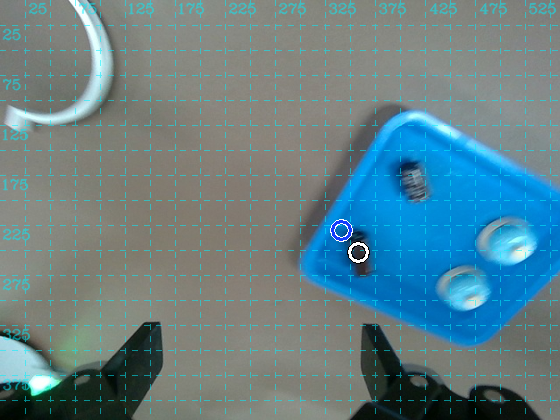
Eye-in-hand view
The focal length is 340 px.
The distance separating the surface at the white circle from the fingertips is 12.5 inches.
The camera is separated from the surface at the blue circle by 18.9 inches.
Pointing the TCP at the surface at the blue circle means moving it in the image up.
